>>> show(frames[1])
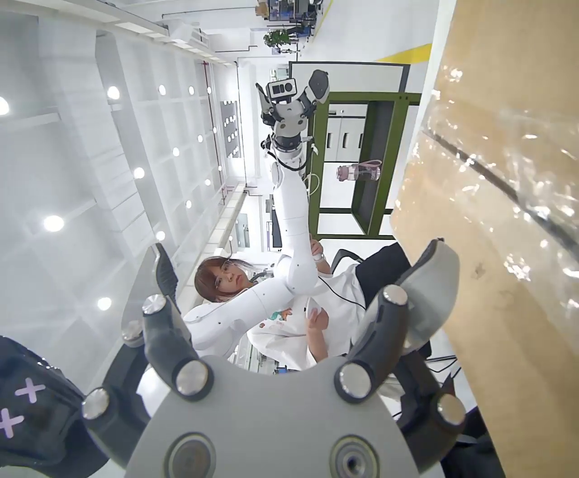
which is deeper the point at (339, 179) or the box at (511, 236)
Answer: The point at (339, 179)
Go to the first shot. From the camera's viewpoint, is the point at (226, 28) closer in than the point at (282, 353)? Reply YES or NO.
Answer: NO
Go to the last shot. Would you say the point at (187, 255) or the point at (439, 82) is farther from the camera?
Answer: The point at (187, 255)
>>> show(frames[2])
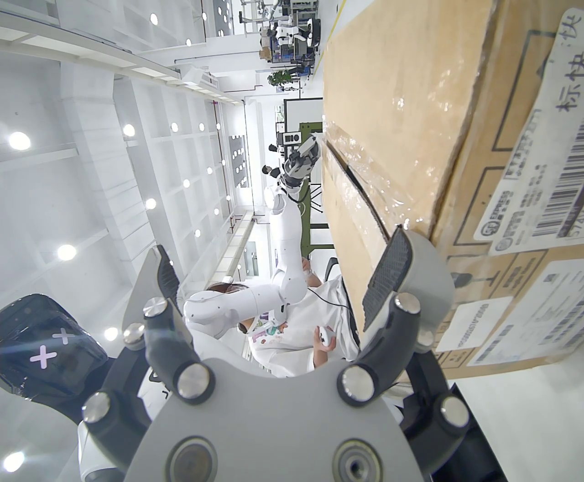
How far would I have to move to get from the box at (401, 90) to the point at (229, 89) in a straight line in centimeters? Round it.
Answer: 858 centimetres
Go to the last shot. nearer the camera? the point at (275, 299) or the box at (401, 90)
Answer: The box at (401, 90)
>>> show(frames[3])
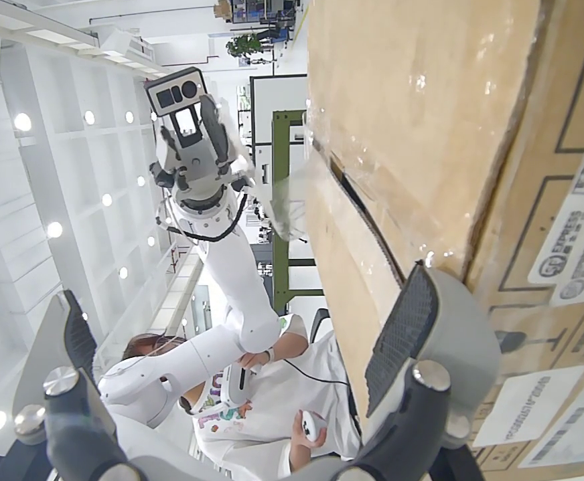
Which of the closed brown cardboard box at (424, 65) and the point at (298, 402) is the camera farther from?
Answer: The point at (298, 402)
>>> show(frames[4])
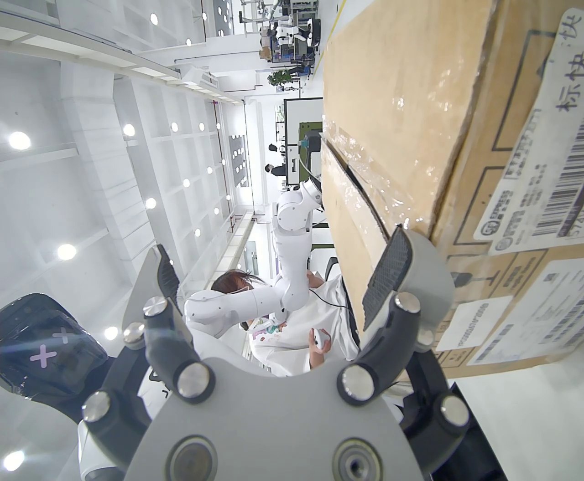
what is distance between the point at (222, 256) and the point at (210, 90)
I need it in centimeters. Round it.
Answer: 502 centimetres
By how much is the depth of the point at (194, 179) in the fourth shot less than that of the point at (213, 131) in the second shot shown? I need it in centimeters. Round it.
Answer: 104 centimetres
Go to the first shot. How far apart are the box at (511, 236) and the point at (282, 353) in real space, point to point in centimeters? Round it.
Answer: 80 centimetres
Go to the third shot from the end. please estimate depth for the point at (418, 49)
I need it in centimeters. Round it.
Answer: 8 centimetres
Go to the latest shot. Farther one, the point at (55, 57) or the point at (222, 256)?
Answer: The point at (222, 256)
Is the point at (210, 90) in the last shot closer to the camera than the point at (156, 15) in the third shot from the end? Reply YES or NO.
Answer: NO
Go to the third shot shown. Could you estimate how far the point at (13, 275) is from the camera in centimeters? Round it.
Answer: 375 centimetres
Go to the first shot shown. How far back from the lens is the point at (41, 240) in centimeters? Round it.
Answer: 314 centimetres
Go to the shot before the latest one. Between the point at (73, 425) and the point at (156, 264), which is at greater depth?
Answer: The point at (156, 264)
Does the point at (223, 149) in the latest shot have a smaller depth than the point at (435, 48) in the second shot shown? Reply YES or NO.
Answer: NO
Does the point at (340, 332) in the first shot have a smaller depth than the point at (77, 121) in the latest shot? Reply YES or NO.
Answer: YES
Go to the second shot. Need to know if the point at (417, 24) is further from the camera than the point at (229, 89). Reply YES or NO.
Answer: NO
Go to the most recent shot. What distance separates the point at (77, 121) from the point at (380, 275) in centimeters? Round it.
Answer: 536 centimetres
